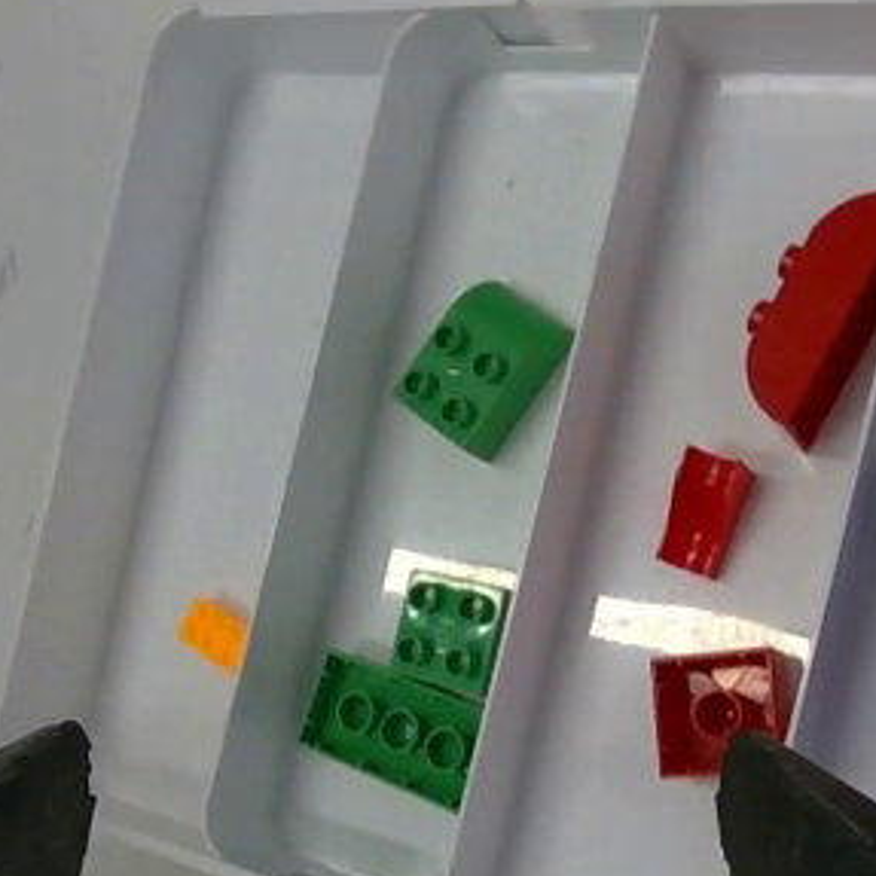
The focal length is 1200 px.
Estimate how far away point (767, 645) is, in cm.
32.5
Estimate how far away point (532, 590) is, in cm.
33.7
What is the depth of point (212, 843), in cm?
35.6
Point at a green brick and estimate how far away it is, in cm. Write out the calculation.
Position in the image: (495, 349)
Opposite edges: (440, 429), (528, 304)
Size in pixels = √((528 − 440)² + (429 − 304)²) = 153 px
True size ≈ 4.6 cm
Distance = focal length × true size / size in pixels = 1200 × 4.6 / 153 = 36.1 cm
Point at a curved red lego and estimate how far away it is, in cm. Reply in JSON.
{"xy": [816, 328], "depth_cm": 29.7}
